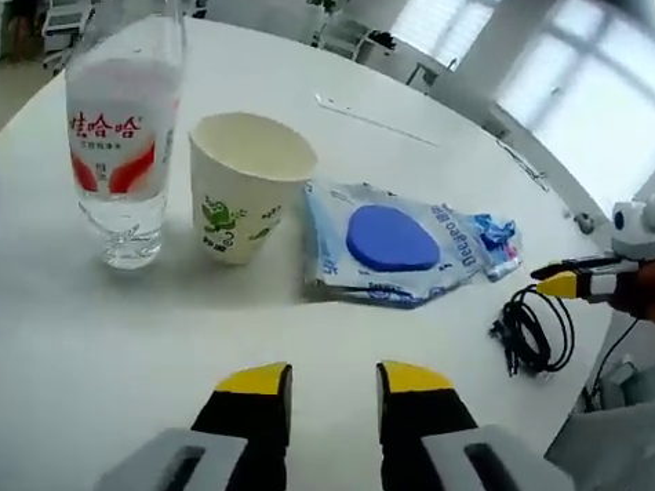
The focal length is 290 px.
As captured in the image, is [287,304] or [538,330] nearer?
[287,304]

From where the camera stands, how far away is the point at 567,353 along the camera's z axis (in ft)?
0.987

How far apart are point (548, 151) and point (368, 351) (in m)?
2.767

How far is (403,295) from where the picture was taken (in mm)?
230

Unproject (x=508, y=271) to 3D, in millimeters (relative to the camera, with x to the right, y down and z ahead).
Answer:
(254, 37, 353)

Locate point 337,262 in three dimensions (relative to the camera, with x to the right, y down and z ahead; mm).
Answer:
(7, 13, 213)

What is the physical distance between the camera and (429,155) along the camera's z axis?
0.524 meters

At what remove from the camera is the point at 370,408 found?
0.525ft

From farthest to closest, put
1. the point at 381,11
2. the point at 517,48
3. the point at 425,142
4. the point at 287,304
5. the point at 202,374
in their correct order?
the point at 381,11 > the point at 517,48 > the point at 425,142 > the point at 287,304 > the point at 202,374

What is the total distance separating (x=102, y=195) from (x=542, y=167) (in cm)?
285.5

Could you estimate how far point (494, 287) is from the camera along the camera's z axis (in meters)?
0.315

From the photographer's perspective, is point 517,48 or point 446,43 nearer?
point 517,48

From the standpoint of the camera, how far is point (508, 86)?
2207mm

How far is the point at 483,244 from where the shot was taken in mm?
315

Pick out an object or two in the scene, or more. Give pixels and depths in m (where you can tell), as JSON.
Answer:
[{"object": "counter", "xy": [10, 351]}, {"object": "paper cup", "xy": [244, 185], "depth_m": 0.133}]

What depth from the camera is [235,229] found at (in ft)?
0.522

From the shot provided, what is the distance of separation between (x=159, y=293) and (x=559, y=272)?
15.19 inches

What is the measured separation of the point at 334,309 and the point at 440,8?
448.3 cm
